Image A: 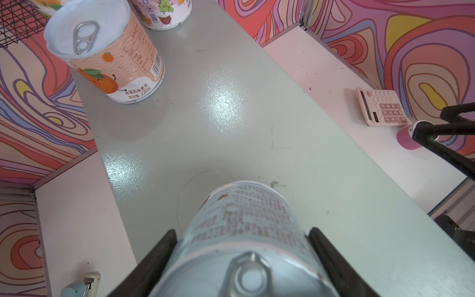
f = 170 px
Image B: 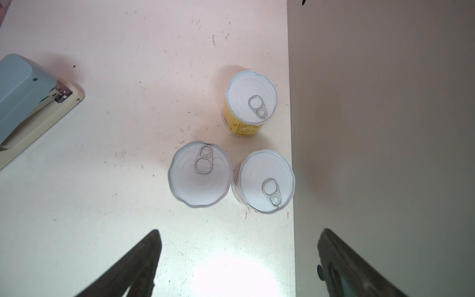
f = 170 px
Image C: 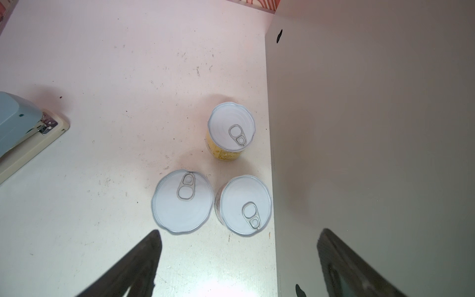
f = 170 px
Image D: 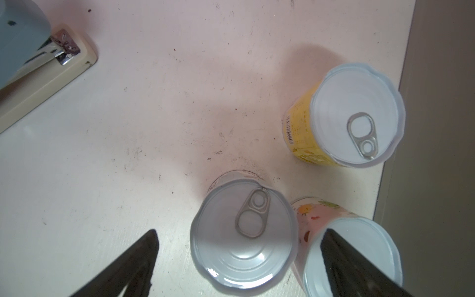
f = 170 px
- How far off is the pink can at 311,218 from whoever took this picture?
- 13.6 centimeters
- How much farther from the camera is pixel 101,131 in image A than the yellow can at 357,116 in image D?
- 5.4 centimeters
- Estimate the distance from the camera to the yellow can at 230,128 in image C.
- 24.9 centimeters
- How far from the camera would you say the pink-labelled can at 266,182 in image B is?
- 20.8 centimeters
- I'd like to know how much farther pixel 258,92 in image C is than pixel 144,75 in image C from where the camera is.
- 5.1 centimeters
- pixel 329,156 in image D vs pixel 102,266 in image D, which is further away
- pixel 102,266 in image D
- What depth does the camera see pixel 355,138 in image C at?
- 15.0 centimeters
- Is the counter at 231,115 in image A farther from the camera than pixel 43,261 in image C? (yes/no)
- no
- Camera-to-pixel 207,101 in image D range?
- 17.8 centimeters
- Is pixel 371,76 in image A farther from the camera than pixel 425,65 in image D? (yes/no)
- yes
